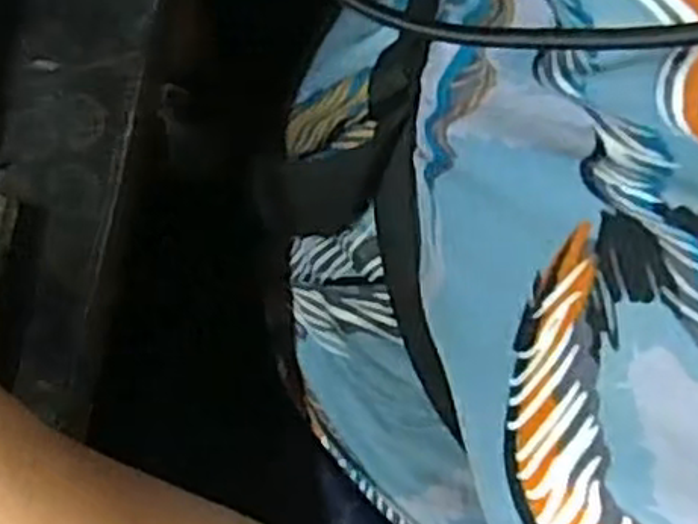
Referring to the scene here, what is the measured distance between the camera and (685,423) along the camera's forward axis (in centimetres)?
20.6

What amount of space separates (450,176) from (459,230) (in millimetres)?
22

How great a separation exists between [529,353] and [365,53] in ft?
0.591

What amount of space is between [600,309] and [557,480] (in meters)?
0.041

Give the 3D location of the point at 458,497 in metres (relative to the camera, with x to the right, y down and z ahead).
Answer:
(0.040, 0.091, 0.385)

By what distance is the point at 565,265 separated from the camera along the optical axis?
0.819ft

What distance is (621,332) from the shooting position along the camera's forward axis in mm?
228

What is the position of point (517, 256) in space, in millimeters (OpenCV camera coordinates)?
(44, -2, 270)

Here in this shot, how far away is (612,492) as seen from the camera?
0.210 m

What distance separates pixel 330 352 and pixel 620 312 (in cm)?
19.2

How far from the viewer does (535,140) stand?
0.272 metres

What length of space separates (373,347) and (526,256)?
0.425 feet

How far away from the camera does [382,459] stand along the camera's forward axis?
39.8 cm

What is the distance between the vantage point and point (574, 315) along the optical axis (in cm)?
23.8

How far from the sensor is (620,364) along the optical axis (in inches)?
8.80

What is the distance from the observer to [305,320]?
42.0 cm

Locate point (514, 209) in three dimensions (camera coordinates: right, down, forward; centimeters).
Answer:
(4.4, -1.5, 27.6)
